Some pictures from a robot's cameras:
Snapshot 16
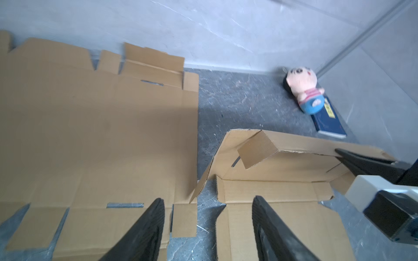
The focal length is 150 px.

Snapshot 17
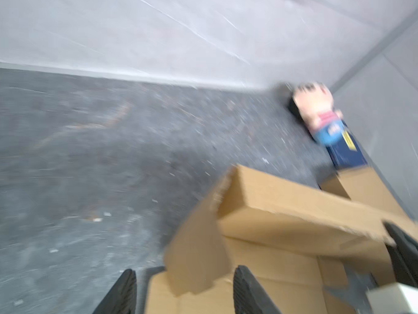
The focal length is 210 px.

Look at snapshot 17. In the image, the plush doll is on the right.
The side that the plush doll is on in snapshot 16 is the right.
